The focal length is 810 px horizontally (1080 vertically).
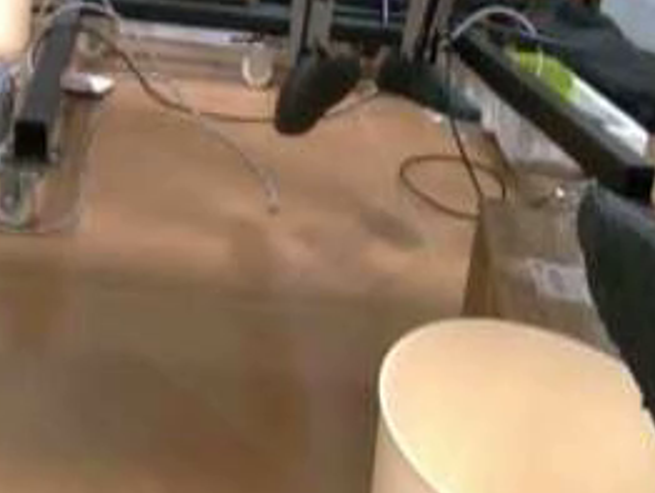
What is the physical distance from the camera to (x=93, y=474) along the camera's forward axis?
0.840 metres

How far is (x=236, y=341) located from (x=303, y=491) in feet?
0.786

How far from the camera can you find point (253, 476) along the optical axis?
35.13 inches

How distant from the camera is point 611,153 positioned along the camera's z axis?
1.423 metres

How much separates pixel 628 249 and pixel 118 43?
1.957 m

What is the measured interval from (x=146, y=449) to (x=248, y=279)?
1.210ft

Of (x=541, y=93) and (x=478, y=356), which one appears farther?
(x=541, y=93)

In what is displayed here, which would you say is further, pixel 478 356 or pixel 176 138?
pixel 176 138

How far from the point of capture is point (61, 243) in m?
1.199

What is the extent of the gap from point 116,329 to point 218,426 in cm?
20.1

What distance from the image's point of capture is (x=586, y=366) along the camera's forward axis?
0.658m

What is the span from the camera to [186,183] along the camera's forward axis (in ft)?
4.772

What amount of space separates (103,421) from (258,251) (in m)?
0.439

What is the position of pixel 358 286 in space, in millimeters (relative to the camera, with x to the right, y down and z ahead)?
(40, 46, 1272)

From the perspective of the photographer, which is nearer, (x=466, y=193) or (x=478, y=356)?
(x=478, y=356)

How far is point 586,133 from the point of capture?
149.9cm

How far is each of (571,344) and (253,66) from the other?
136.0 cm

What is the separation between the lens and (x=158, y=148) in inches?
61.32

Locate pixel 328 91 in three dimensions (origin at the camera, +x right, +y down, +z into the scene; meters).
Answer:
(-0.003, -0.168, 1.200)

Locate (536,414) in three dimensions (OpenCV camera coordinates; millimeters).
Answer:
(154, 96, 672)

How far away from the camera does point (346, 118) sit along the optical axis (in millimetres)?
1879
